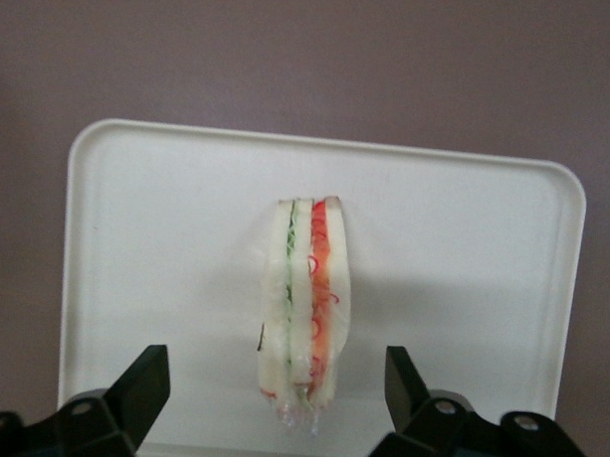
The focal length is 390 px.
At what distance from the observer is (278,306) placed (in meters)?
0.233

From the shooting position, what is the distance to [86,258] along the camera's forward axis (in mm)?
289

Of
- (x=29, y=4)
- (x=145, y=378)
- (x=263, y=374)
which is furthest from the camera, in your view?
(x=29, y=4)

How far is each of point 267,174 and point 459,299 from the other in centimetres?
17.3

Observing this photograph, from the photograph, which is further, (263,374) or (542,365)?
(542,365)

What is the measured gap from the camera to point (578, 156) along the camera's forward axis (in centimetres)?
28.6

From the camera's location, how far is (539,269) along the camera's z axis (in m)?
0.291

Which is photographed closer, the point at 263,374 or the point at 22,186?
the point at 263,374

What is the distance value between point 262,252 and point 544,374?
0.239 m

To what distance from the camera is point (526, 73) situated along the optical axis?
28.3cm

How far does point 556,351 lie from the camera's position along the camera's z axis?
0.295 metres

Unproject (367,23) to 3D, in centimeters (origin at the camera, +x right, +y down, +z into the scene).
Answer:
(4.6, -15.0, 28.0)

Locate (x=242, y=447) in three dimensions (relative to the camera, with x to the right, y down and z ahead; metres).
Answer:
(-0.049, 0.172, 0.300)

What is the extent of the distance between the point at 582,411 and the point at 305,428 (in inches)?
8.60

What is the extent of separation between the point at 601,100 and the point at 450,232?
5.87 inches

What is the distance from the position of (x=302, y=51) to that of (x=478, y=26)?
131mm

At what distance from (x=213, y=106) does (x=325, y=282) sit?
15.4cm

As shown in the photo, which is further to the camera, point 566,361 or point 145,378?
point 566,361

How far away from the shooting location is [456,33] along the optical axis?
0.921 feet

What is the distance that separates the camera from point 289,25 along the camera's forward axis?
280mm

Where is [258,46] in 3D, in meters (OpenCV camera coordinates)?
(-0.034, -0.133, 0.281)

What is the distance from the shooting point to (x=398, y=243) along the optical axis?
289 mm

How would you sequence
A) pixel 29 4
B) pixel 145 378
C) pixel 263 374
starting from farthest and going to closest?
pixel 29 4
pixel 263 374
pixel 145 378
